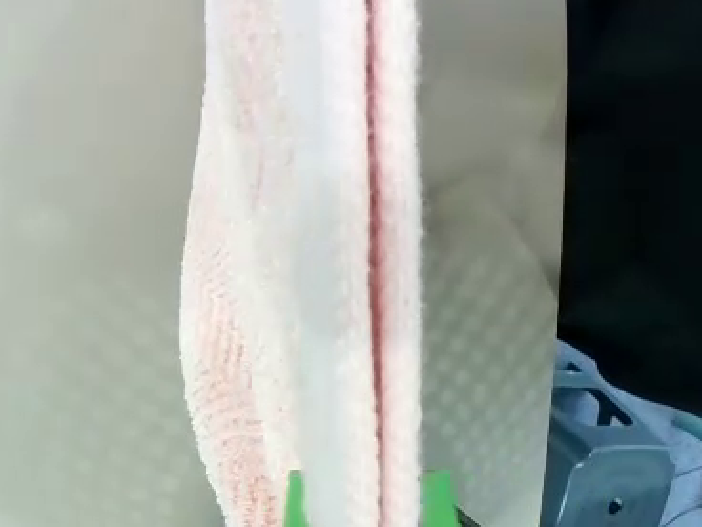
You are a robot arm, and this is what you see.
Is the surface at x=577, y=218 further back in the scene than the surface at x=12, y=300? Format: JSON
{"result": true}
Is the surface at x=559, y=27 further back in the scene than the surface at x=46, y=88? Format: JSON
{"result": true}
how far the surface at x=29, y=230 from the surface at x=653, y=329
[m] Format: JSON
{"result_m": 0.465}
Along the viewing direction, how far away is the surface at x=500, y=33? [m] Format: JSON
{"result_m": 0.512}
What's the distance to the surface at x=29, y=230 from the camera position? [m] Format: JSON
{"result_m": 0.449}
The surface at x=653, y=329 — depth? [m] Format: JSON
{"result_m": 0.494}
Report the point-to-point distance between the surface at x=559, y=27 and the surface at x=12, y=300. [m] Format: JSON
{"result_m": 0.468}
